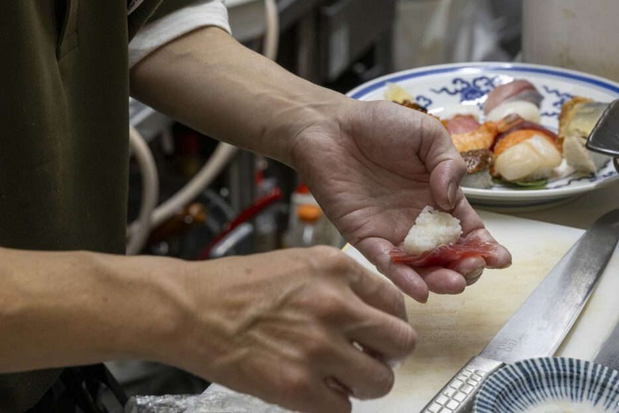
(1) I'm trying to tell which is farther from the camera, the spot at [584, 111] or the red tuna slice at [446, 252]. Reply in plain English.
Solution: The spot at [584, 111] lies farther out.
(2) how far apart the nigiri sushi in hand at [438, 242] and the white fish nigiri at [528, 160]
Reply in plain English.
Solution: Estimated: 154 mm.
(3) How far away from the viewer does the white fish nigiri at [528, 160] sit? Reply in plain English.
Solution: It's about 867 mm away.
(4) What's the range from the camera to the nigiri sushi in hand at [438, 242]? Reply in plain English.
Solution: I'd estimate 752 mm.
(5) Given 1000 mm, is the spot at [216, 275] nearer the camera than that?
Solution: Yes.
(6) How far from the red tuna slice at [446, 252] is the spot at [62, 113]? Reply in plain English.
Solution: They're about 271 mm apart.
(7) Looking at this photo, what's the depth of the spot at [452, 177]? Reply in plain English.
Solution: About 762 mm from the camera.
